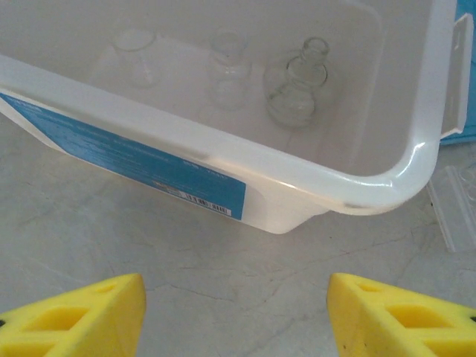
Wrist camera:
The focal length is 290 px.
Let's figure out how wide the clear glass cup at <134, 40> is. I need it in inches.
About 1.9 inches

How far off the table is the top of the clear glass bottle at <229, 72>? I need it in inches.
About 2.5 inches

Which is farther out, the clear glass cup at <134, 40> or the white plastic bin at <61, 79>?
The clear glass cup

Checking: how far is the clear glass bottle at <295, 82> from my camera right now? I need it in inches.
About 11.0 inches

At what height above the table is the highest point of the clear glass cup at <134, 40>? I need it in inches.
About 0.7 inches

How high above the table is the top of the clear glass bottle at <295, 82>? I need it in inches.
About 3.5 inches

